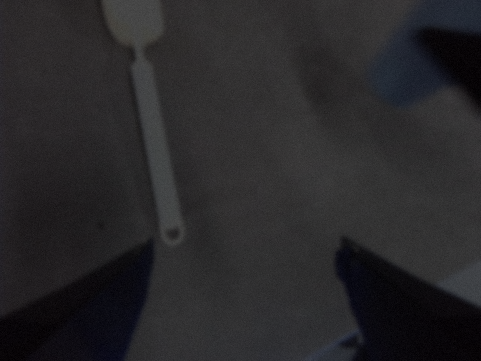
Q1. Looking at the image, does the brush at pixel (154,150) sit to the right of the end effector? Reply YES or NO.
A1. NO

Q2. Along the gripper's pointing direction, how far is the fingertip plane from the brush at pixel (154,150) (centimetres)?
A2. Roughly 16.3 cm

